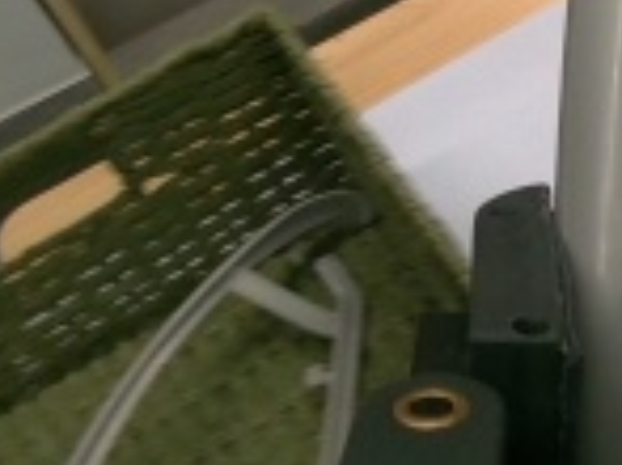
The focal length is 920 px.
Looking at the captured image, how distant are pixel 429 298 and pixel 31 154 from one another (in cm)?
16.2

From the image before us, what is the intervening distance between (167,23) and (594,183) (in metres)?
1.681

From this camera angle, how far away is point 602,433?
86 mm

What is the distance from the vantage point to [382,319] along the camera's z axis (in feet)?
1.291

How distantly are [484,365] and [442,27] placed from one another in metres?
0.490

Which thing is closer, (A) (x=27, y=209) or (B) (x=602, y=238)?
(B) (x=602, y=238)

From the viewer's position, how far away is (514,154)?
17.29 inches

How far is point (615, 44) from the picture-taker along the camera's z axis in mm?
95

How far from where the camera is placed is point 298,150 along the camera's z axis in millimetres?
419

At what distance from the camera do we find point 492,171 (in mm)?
437

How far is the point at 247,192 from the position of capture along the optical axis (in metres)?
0.423

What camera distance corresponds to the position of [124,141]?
0.385 m

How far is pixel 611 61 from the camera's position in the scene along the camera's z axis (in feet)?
0.310

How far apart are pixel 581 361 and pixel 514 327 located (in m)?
0.013

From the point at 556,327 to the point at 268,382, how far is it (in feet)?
1.063

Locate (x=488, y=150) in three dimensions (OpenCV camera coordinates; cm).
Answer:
(8.8, -4.1, 44.7)

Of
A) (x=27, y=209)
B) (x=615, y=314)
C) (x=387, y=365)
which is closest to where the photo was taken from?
(x=615, y=314)

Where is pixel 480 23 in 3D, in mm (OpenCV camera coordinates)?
(101, -125, 535)

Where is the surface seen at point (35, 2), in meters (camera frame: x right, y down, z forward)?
(-0.393, -0.340, 1.448)

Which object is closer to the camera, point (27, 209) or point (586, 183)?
point (586, 183)

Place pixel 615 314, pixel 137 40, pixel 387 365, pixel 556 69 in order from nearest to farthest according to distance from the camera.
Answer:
1. pixel 615 314
2. pixel 387 365
3. pixel 556 69
4. pixel 137 40

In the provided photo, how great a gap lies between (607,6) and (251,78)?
0.298 metres
